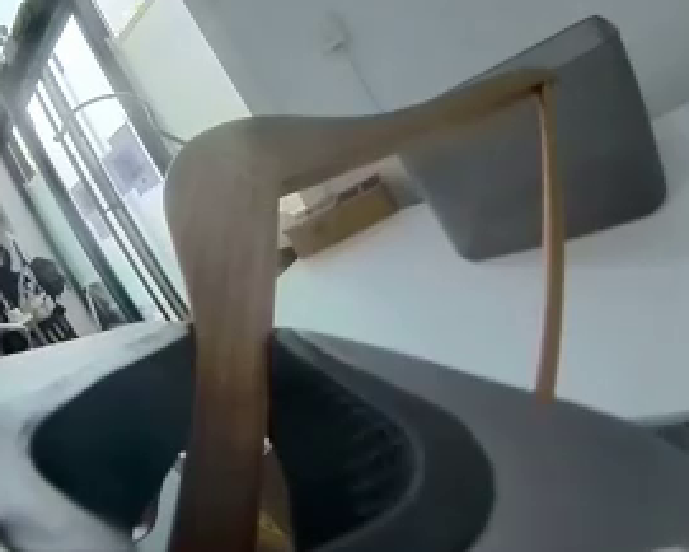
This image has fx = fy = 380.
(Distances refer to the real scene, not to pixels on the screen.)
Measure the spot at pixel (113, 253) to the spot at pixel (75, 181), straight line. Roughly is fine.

0.7 metres

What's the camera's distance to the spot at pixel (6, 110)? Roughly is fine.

2.3 metres

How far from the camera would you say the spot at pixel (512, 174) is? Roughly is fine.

0.5 metres

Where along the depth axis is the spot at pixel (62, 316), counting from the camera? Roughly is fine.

3.2 metres

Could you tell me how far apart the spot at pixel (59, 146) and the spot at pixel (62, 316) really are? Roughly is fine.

1.8 metres

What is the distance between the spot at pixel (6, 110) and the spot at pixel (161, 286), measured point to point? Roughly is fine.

2.2 metres

